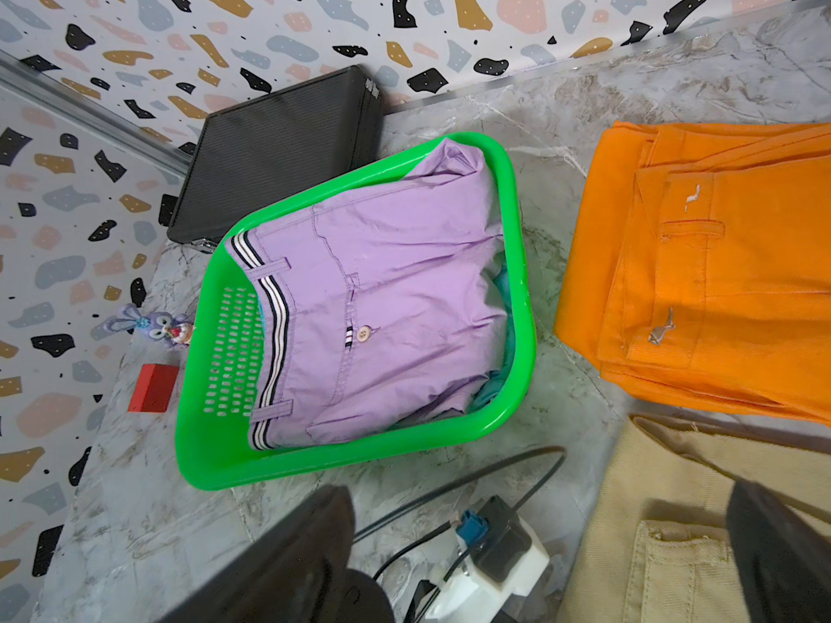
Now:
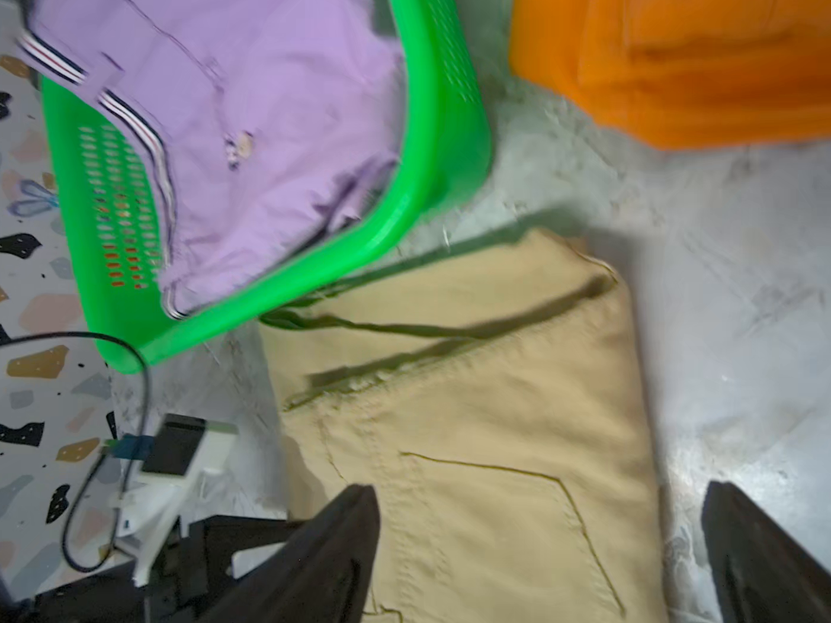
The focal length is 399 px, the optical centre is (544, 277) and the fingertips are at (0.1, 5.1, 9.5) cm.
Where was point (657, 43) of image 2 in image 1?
[641, 363]
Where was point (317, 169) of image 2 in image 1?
[438, 373]
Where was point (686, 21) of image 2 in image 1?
[654, 356]
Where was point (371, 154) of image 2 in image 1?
[477, 373]
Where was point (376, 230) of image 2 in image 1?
[489, 420]
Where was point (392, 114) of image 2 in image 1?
[489, 351]
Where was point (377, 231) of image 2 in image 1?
[490, 421]
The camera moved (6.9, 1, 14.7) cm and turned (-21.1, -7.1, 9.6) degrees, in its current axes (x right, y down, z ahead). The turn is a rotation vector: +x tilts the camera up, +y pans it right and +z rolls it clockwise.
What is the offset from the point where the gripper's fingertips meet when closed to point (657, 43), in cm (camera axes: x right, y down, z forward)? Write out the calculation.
Same point in image 1: (641, 363)
Lens distortion: small, but non-square pixels can throw off triangulation
Depth by eye ≈ 13.6 cm
Right of the camera ≈ 3.9 cm
Down from the camera ≈ -7.4 cm
From the fingertips = (right, down, depth) − fingertips = (3.9, -7.4, 13.6) − (0.1, 5.1, 9.5) = (3.8, -12.5, 4.1) cm
Between the fingers? no
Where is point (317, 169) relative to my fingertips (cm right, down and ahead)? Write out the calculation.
Same point in image 1: (438, 373)
Lens distortion: small
Corrected for the turn = (438, 373) rotated by (21.1, 7.1, -9.6) degrees = (496, 235)
Parallax in x = 496 − 317 = 179 px
Pixels from centre = 496 − 544 = -48 px
Depth = (focal length × move right − pixels from centre × move ahead) / parallax = (399 × 6.9 − (-48) × 14.7) / 179 = (2753.1 − (-705.6)) / 179 = 3458.7 / 179 = 19.3 cm
Right of the camera ≈ -11.0 cm
Down from the camera ≈ -4.9 cm
From the fingertips = (right, down, depth) − fingertips = (-11.0, -4.9, 19.3) − (0.1, 5.1, 9.5) = (-11.1, -10.0, 9.8) cm
Between the fingers? no
